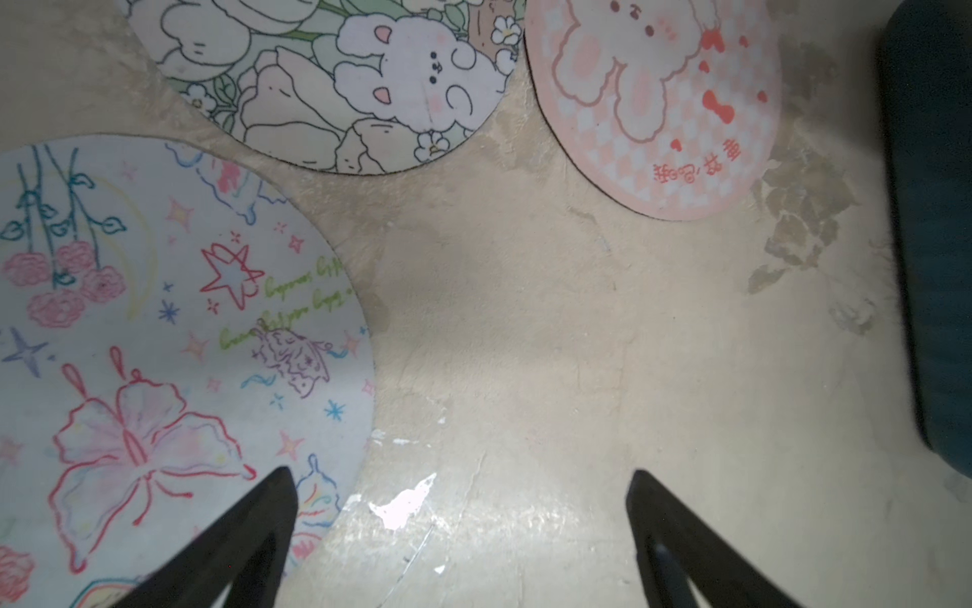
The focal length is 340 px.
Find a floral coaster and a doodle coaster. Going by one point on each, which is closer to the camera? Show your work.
Floral coaster: at (356, 87), depth: about 14.9 cm
Doodle coaster: at (656, 77), depth: about 19.0 cm
Depths: 14.9 < 19.0
Answer: floral coaster
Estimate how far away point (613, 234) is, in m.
0.184
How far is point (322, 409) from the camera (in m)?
0.144
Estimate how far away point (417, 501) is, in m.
0.154
